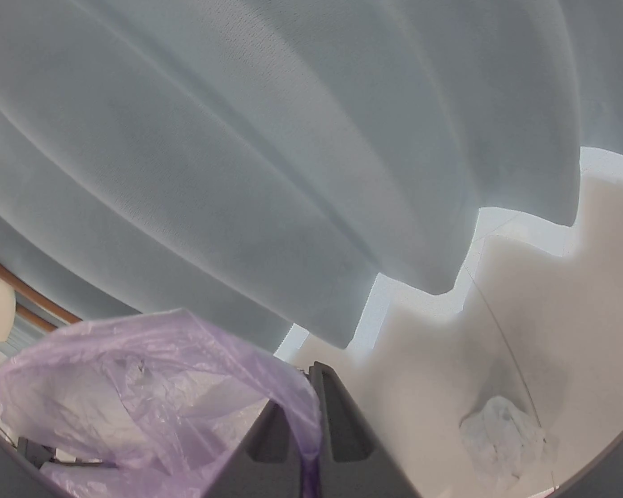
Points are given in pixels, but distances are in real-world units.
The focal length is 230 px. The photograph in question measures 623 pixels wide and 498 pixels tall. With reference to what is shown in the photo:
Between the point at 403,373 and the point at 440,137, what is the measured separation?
30.8 cm

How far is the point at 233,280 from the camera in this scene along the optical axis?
237mm

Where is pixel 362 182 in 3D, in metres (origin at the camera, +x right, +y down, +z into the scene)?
(0.041, -0.054, 0.181)

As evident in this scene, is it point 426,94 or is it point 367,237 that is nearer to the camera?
point 426,94

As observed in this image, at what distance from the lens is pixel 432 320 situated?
12.41 inches

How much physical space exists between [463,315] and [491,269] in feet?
0.28

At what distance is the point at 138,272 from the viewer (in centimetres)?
29.5

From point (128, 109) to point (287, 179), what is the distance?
0.17 metres

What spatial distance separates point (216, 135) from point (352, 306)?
0.30 metres

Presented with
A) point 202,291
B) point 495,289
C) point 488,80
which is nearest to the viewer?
point 488,80

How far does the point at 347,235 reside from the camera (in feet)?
1.01

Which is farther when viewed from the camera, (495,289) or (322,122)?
(495,289)

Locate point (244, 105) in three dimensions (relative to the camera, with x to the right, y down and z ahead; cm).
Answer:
(-5.7, -12.0, 17.3)

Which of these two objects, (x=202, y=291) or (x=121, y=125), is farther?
(x=202, y=291)

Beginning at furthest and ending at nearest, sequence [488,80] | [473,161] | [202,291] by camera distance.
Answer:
[202,291] > [473,161] > [488,80]

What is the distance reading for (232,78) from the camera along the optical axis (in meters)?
0.15

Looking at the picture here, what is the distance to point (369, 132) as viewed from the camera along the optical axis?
14.8 cm

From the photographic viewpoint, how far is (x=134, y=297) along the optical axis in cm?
29.9

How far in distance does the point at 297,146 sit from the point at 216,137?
0.286 feet

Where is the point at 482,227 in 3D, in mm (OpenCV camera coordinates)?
(283, -37, 331)

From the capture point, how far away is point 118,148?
0.16 m

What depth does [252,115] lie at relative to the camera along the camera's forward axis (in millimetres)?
180
